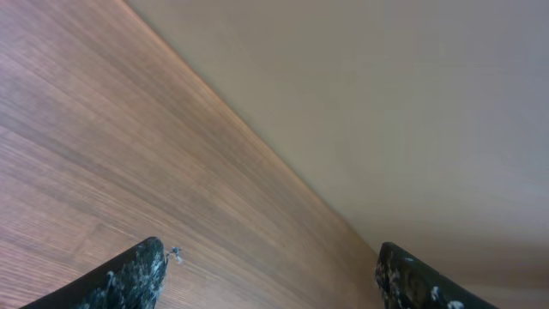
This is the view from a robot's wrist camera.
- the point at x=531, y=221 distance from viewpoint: 56.4 centimetres.
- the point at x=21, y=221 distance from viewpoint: 26.9 centimetres.
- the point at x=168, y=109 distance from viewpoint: 42.4 centimetres.
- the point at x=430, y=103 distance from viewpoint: 41.9 centimetres.
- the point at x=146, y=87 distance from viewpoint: 40.4 centimetres.
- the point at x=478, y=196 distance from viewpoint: 54.8 centimetres.
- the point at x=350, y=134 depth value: 50.9 centimetres.
